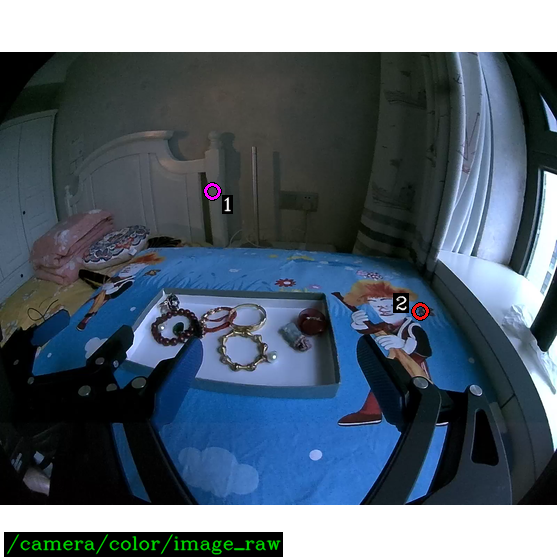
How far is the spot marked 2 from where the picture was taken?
The camera is 13.7 inches from the spot marked 2.
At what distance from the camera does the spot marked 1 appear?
Roughly 36.1 inches.
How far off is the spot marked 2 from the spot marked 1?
Roughly 37.5 inches in a straight line.
